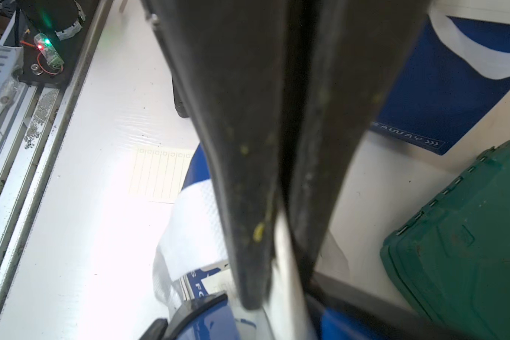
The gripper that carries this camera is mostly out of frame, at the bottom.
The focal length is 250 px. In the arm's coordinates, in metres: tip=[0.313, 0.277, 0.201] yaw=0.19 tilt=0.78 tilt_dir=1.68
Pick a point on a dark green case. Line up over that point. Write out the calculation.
Dark green case: pixel (487, 261)
Going straight down, the gripper lands at: (229, 296)
Gap right in the picture ≈ 0.252 m
Gap up in the picture ≈ 0.034 m
Picture right, in the arm's axes = (cos(yaw), sin(yaw)) = (cos(0.19), sin(0.19)) = (0.982, 0.189)
Picture up, in the arm's axes = (-sin(yaw), cos(yaw)) = (-0.189, 0.982)
Move = gap right * picture right + gap up * picture up = 0.252 * (0.982, 0.189) + 0.034 * (-0.189, 0.982) = (0.241, 0.081) m
New position = tip + move = (0.313, 0.277) + (0.241, 0.081) = (0.554, 0.358) m
Distance to move = sqrt(0.241^2 + 0.081^2) = 0.254 m
Already lined up (within 0.02 m)? 0.254 >= 0.02, so no
